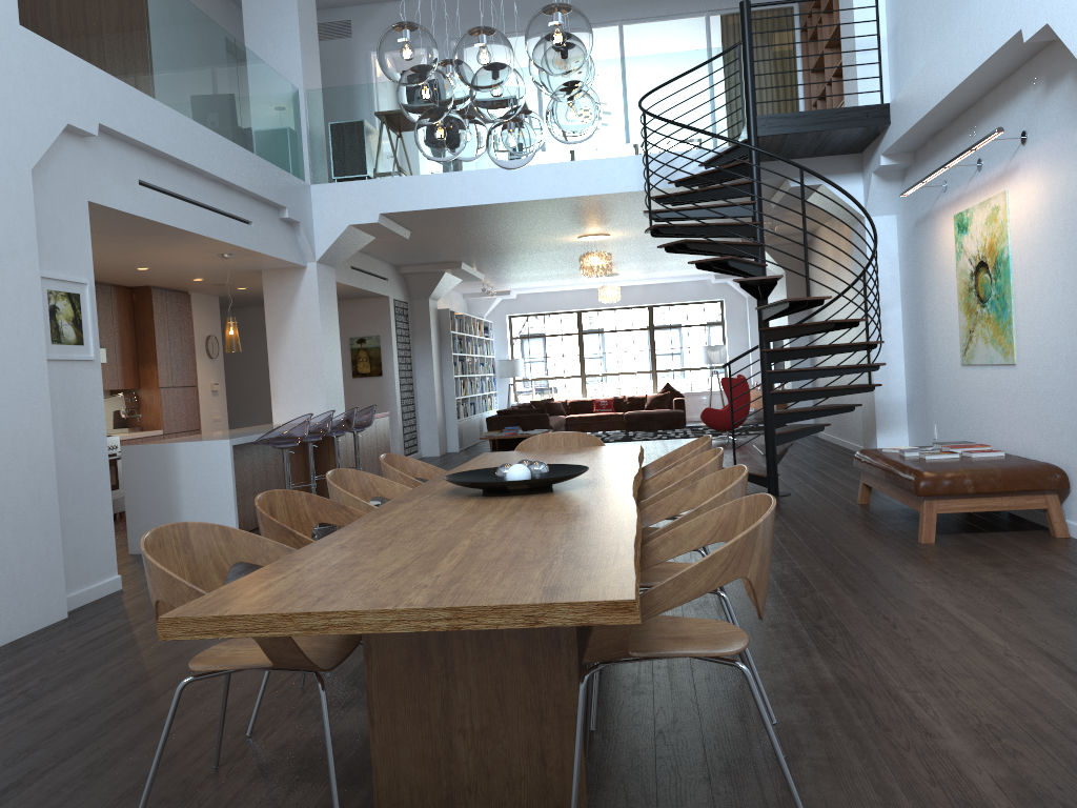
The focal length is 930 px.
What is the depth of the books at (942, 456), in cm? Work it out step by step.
Endpoints: (919, 456), (960, 456)
Real span: about 28.8 cm
Span in pixels = 960 - 919 = 41 px
Depth = focal length * real span / span in pixels = 930 * 28.8 / 41 = 653.3 cm
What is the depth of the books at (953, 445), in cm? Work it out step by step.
Endpoints: (934, 443), (977, 443)
Real span: about 32.8 cm
Span in pixels = 977 - 934 = 43 px
Depth = focal length * real span / span in pixels = 930 * 32.8 / 43 = 709.4 cm
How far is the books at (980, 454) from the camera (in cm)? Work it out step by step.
Endpoints: (961, 455), (1004, 453)
Real span: about 29.6 cm
Span in pixels = sqrt((1004 - 961)^2 + (455 - 453)^2) = 43 px
Depth = focal length * real span / span in pixels = 930 * 29.6 / 43 = 640.2 cm
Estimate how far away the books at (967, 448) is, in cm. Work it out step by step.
Endpoints: (941, 450), (990, 447)
Real span: about 35.5 cm
Span in pixels = sqrt((990 - 941)^2 + (450 - 447)^2) = 49 px
Depth = focal length * real span / span in pixels = 930 * 35.5 / 49 = 673.8 cm
